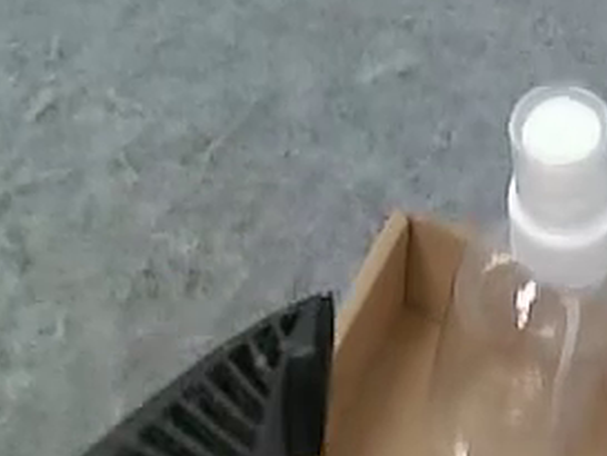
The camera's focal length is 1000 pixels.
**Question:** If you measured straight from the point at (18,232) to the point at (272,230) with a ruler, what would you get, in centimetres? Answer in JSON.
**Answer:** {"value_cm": 7.9}

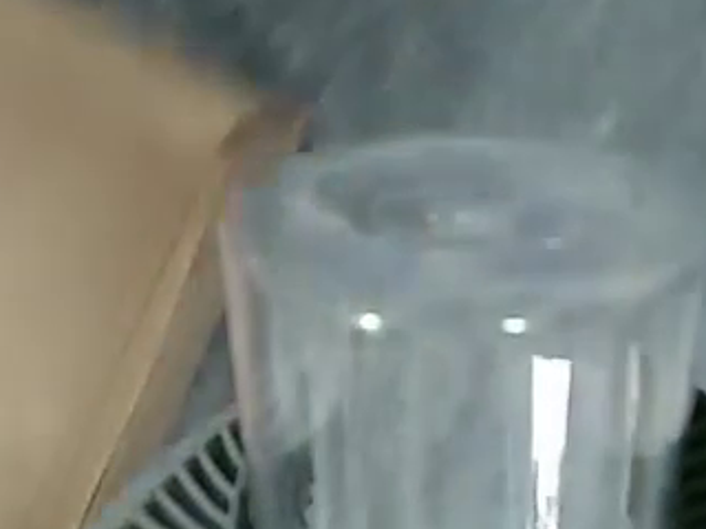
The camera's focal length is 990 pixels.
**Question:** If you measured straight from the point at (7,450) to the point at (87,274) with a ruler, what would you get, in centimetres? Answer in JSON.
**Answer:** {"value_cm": 3.9}

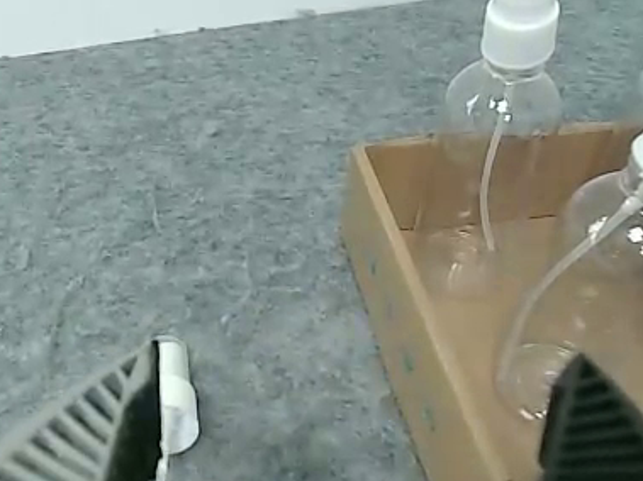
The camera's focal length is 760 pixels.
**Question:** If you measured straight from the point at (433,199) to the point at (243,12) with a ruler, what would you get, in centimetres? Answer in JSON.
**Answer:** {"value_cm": 24.9}

